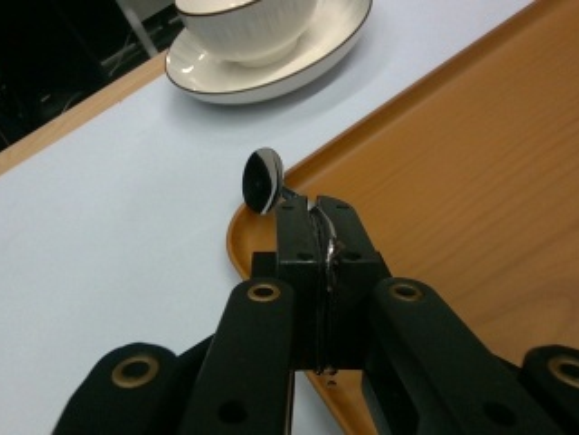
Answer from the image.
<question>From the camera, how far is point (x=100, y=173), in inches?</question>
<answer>Its depth is about 12.7 inches.</answer>
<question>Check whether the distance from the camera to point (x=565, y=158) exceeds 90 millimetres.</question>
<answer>Yes.</answer>
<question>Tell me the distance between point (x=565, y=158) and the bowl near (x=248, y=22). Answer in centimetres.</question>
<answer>Looks like 21.2 centimetres.</answer>
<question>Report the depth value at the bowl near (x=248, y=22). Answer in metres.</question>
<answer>About 0.272 metres.</answer>
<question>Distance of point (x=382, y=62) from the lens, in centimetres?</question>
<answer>Close to 30.2 centimetres.</answer>
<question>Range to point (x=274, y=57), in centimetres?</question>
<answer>It's about 31.9 centimetres away.</answer>
